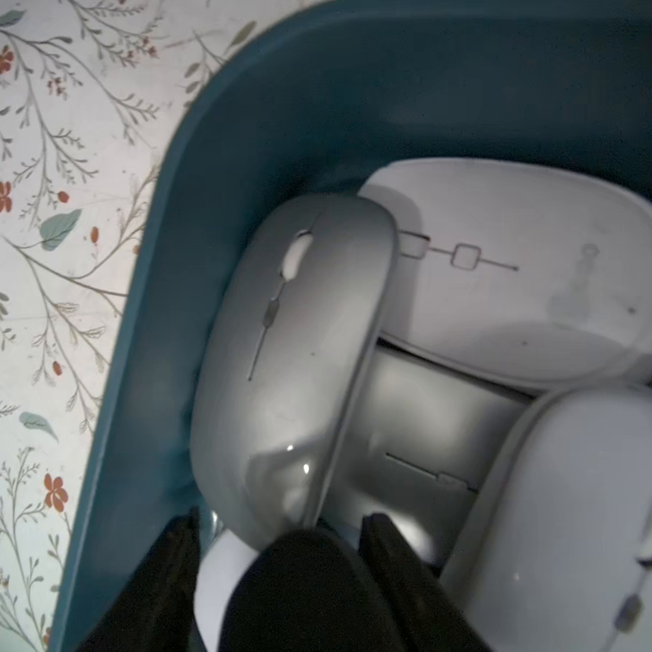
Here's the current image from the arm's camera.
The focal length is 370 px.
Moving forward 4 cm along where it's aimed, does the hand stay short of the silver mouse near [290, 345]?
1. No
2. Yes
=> 1
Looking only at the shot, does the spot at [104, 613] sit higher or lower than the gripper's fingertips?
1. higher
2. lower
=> 2
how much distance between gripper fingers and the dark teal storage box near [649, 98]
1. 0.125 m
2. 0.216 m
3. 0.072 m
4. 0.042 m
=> 1
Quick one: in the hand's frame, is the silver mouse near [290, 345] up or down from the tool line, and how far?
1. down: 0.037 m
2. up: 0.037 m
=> 2
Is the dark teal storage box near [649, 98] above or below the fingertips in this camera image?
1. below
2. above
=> 2
